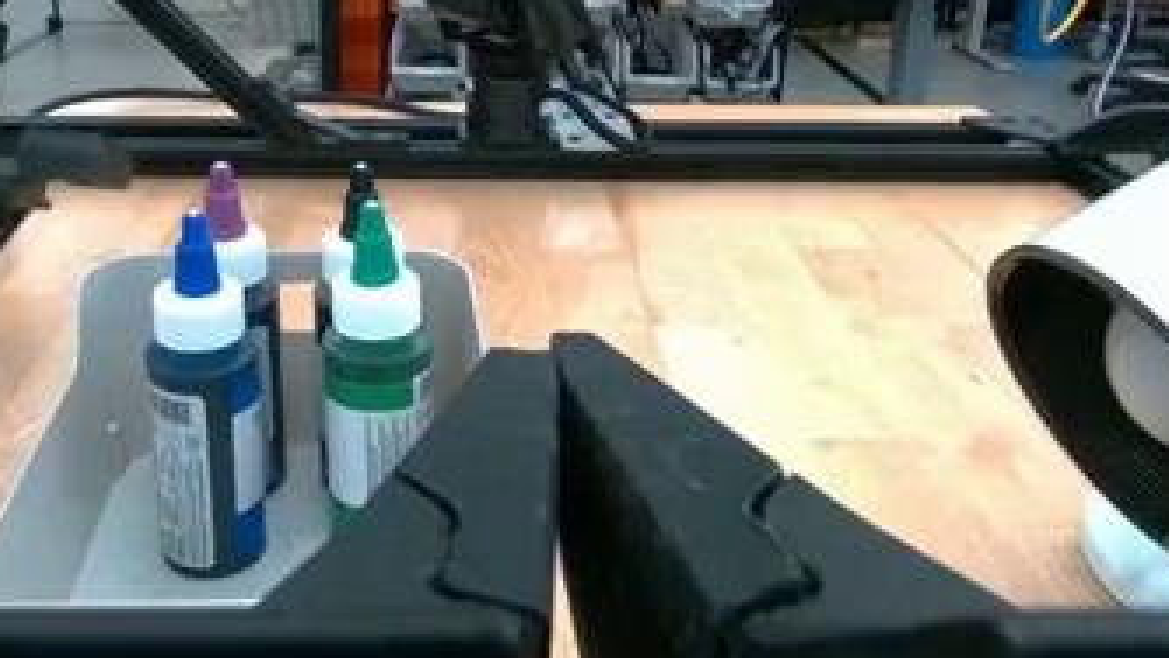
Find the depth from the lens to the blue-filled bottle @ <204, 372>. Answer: 13.4 in.
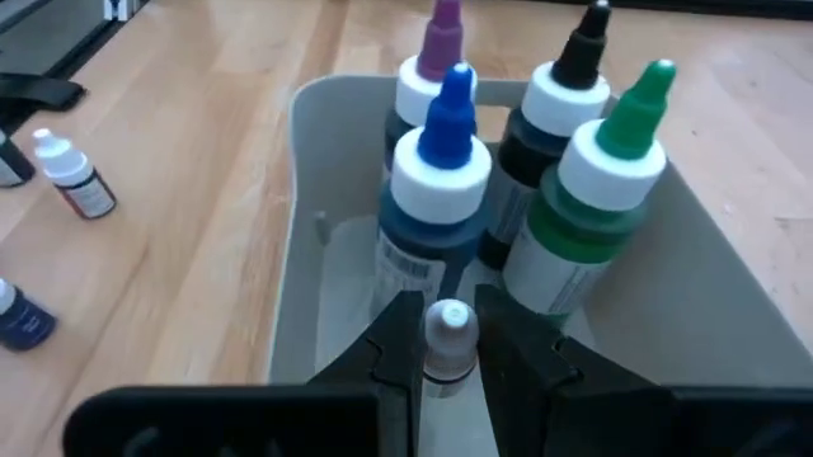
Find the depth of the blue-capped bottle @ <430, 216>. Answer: 4.5 in.
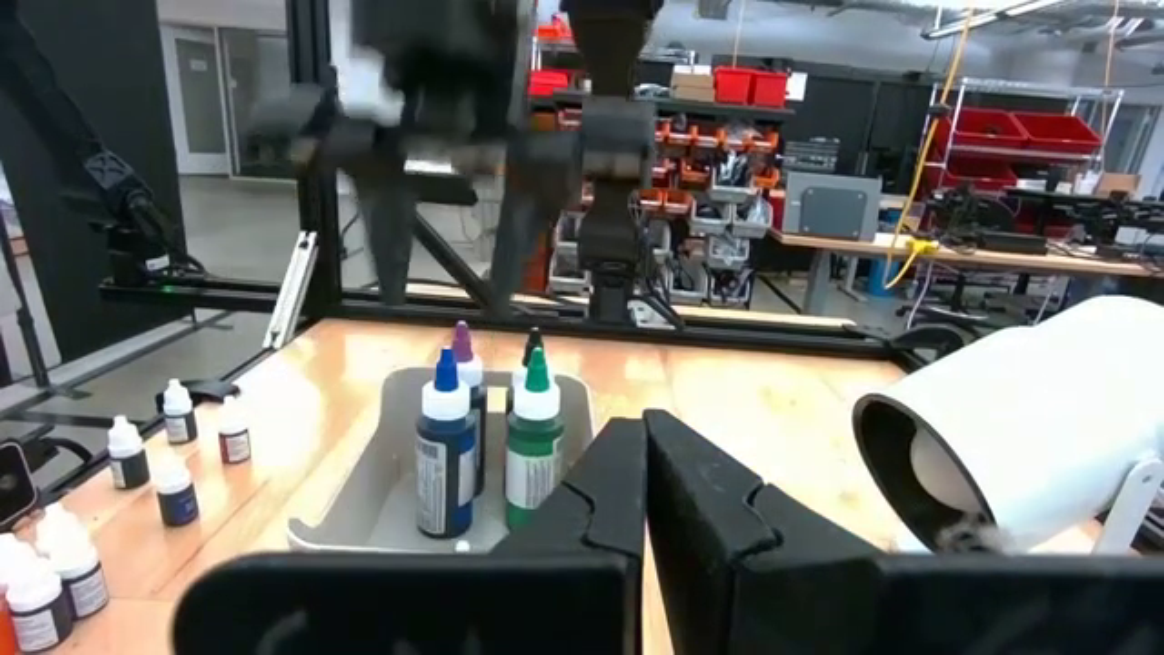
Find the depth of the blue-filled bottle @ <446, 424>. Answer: 13.3 in.
